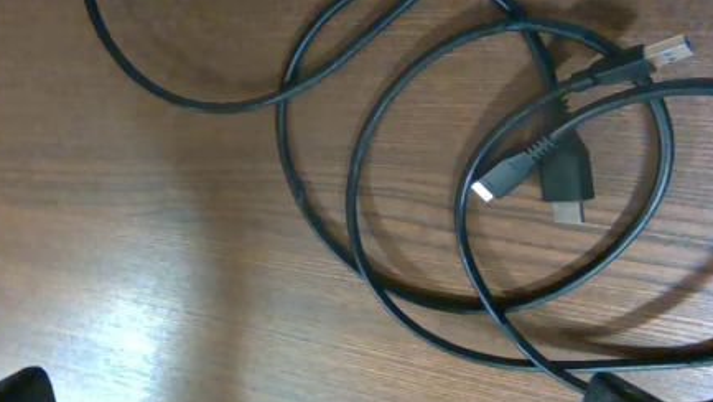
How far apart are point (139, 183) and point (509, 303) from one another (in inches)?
8.97

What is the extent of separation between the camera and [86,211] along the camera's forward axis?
0.348 meters

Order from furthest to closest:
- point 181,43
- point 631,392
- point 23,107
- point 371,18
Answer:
1. point 23,107
2. point 181,43
3. point 371,18
4. point 631,392

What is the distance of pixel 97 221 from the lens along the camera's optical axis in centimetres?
34.7

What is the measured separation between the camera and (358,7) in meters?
0.256

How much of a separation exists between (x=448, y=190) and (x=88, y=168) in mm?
234

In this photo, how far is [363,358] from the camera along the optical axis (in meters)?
0.301

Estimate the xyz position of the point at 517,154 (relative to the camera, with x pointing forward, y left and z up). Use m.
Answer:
(0.242, -0.071, 0.021)

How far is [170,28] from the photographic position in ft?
0.961

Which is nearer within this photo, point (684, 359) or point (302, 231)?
point (684, 359)

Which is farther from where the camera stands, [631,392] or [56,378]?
[56,378]

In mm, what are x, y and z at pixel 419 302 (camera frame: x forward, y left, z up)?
(277, -32, -52)

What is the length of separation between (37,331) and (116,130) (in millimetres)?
194

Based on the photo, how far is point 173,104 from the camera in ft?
0.964

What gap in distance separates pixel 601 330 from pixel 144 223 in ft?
0.872

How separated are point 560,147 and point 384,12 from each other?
0.100m

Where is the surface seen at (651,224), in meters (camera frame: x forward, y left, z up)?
(0.236, -0.125, -0.010)

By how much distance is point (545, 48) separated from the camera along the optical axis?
0.755ft

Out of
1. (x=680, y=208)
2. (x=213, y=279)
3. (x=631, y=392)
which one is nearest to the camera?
(x=631, y=392)

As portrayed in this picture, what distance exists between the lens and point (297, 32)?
269 millimetres

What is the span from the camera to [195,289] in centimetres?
33.2

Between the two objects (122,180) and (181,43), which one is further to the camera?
(122,180)

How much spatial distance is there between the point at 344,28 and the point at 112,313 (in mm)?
255
